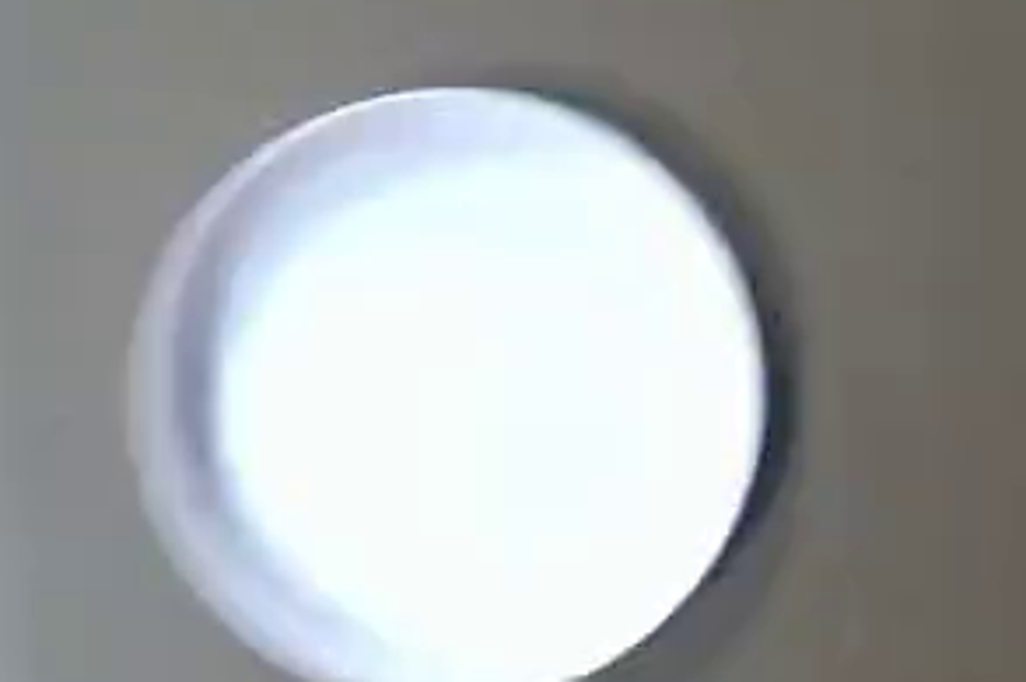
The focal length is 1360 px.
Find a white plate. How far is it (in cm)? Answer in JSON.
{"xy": [453, 368], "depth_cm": 42.9}
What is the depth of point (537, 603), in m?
0.437
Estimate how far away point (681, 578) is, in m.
0.437
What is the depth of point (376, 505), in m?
0.433
